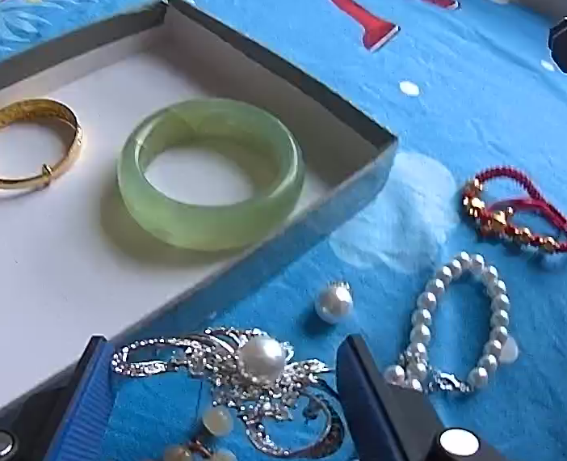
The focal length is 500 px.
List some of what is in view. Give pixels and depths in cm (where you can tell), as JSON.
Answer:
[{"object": "pearl bracelet", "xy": [460, 324]}, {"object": "green jade bangle", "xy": [210, 175]}, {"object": "loose pearl", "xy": [333, 302], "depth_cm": 17.9}, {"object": "grey tray", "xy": [359, 187], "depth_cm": 19.9}, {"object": "red cord bracelet", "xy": [525, 211]}, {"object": "silver brooch", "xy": [262, 361], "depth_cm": 11.4}]

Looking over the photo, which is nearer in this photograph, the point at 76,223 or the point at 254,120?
the point at 76,223

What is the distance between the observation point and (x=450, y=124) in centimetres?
27.2

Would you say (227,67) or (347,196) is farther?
(227,67)

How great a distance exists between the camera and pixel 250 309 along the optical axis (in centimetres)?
18.4

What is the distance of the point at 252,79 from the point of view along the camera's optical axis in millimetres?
252

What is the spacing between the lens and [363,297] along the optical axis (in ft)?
0.64

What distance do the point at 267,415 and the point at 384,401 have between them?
0.03 meters

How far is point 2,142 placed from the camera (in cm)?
22.1

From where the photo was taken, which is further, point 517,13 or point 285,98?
point 517,13

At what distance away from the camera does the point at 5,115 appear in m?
0.23

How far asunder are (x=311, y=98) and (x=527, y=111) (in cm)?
16.2

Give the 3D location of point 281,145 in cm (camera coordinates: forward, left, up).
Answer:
(21.2, 0.1, 3.7)

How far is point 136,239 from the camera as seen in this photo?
19.5cm

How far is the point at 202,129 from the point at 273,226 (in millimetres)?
67

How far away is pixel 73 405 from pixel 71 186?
0.14 metres

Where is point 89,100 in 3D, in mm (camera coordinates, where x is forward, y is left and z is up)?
(247, 103, 70)

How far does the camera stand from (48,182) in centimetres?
20.6
